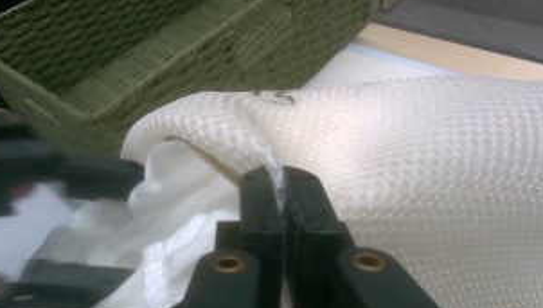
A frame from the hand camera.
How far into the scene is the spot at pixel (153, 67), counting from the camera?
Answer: That's 501 millimetres.
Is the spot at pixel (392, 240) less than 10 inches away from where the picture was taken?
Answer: yes
